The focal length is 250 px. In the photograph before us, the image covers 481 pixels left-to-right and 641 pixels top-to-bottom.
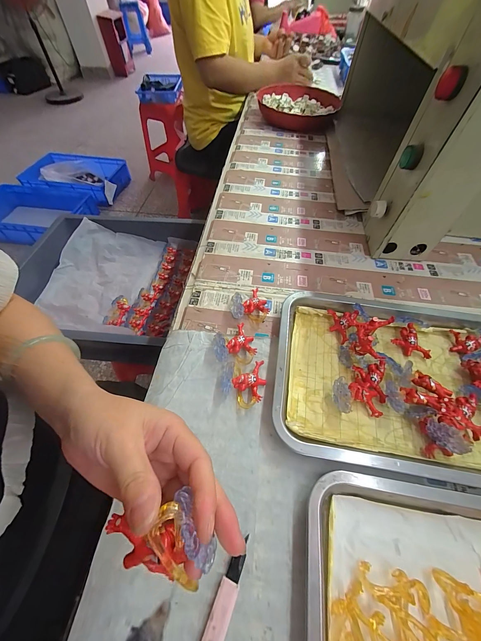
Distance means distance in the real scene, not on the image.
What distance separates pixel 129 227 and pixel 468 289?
33.08 inches

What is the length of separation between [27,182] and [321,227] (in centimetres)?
253.8

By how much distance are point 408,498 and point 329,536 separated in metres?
0.084

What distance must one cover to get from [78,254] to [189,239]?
13.09 inches

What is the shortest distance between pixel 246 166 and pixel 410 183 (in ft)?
1.278

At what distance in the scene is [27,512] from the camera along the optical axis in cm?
21.2

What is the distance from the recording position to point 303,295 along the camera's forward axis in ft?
1.184

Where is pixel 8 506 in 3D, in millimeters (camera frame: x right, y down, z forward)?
(-184, 148, 198)

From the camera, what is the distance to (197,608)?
7.93 inches

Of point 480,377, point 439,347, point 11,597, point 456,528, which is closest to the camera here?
point 11,597

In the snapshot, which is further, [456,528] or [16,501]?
[456,528]

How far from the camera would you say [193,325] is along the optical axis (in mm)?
351

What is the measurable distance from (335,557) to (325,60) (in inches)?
72.21

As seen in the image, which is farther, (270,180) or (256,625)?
(270,180)

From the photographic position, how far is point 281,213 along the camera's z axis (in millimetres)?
504

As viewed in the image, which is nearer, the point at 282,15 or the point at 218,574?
the point at 218,574

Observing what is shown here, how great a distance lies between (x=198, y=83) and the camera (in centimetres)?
97.4

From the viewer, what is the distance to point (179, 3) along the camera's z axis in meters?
0.879

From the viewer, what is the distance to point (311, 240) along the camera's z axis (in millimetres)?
461

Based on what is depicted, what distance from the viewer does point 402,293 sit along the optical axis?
396 mm

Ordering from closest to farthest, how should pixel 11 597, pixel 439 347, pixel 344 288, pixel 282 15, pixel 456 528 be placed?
1. pixel 11 597
2. pixel 456 528
3. pixel 439 347
4. pixel 344 288
5. pixel 282 15

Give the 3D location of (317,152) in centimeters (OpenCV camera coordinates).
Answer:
(20.8, -45.2, 67.2)

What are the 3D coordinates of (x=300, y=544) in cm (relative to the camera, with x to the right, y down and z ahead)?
(5.4, 20.2, 22.5)
